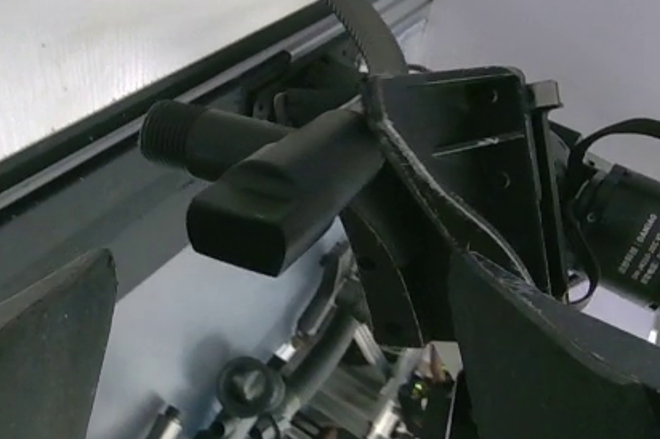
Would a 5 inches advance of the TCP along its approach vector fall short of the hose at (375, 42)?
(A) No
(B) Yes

(A) No

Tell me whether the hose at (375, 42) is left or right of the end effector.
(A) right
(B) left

(A) right

